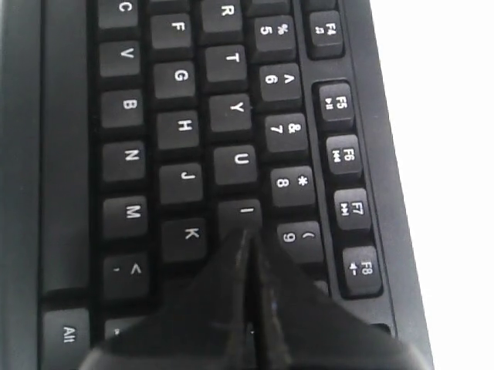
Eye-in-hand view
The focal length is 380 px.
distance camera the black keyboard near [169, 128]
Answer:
0.135 m
